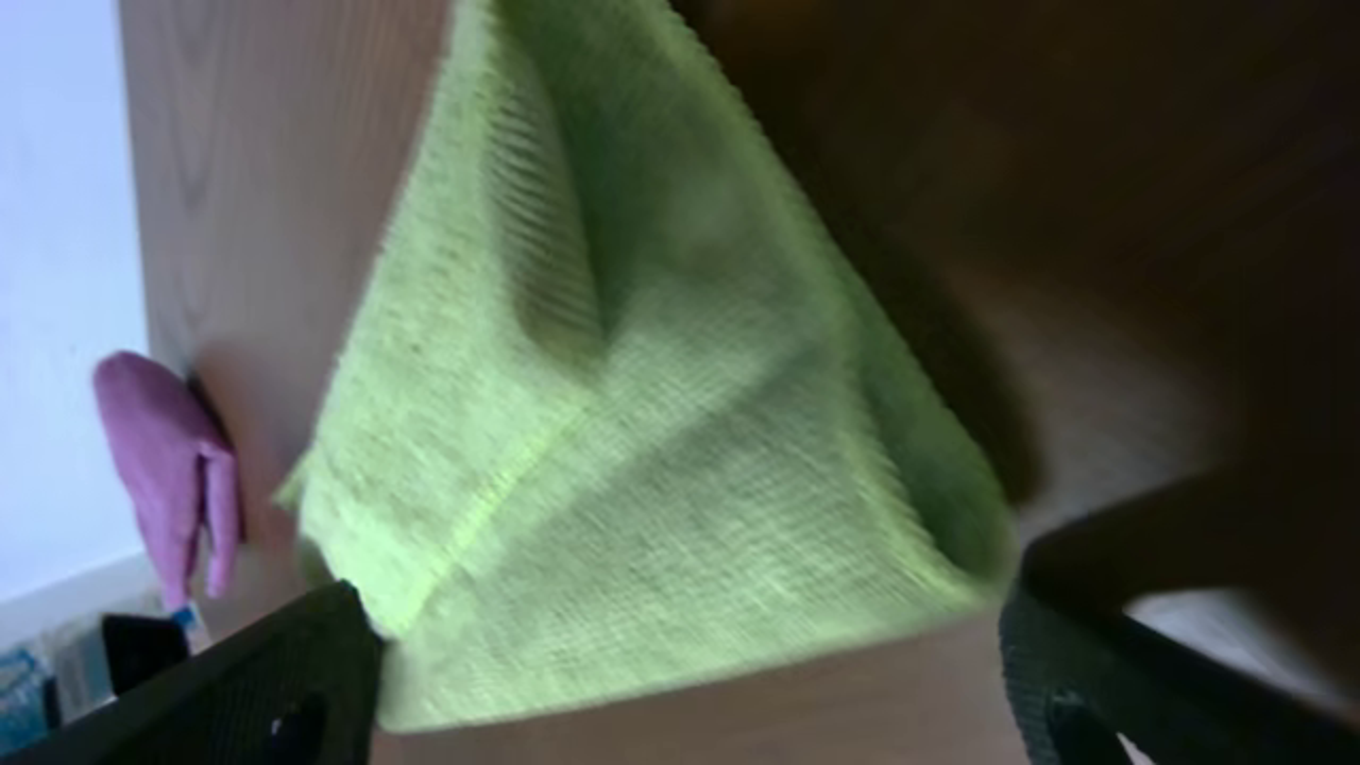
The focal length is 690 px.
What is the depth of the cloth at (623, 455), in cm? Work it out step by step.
Physical size ≈ 13.8 cm
Opposite edges: (448, 54), (721, 677)
Apparent size = √((721 - 448)² + (677 - 54)²) = 680 px
Depth = focal length · physical size / apparent size = 690 · 13.8 / 680 = 14.0 cm
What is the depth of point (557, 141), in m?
0.114
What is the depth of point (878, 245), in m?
0.095
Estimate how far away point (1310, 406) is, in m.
0.068
